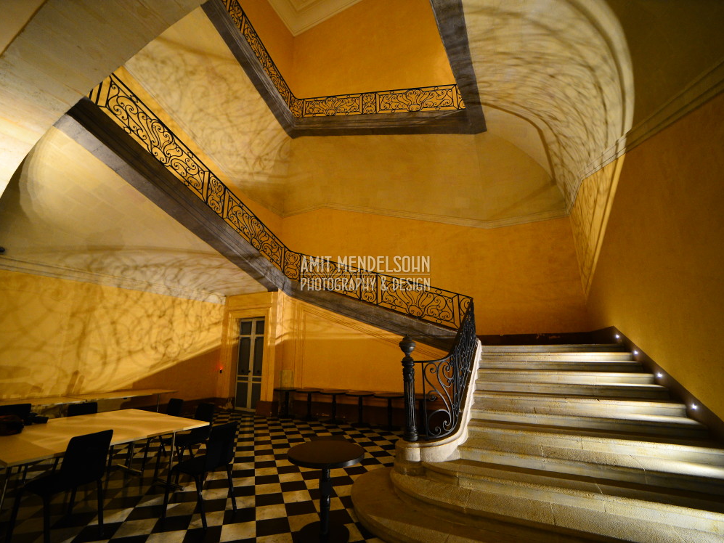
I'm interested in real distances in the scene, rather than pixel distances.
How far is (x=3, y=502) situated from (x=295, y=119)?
324 inches

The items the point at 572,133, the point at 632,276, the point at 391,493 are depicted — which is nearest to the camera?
the point at 391,493

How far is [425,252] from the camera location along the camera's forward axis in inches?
299

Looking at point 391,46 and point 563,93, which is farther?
point 391,46

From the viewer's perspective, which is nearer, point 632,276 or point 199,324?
point 632,276

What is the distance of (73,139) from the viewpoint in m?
3.61

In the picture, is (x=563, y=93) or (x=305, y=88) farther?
(x=305, y=88)

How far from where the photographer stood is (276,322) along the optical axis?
7152mm

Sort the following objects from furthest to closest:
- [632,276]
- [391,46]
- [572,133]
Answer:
[391,46] > [572,133] > [632,276]

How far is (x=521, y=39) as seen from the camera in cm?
407

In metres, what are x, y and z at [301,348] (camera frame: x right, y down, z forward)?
(-1.32, 1.67, 7.27)

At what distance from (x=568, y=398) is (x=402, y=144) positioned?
6.04 meters

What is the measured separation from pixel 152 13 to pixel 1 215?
3.75 meters

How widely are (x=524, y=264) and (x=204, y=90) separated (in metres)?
7.55

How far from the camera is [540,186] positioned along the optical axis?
685 cm

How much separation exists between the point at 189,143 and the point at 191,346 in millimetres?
4411

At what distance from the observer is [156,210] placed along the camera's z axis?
4.75m

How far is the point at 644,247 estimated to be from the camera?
354 cm

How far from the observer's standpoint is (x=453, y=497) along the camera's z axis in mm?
2481

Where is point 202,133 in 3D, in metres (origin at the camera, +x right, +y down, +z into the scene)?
(-3.46, -3.01, 7.31)

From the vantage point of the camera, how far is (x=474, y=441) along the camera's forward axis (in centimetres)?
310

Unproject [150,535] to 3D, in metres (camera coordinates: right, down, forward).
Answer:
(-1.59, 1.99, 2.53)

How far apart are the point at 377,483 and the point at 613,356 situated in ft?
10.4
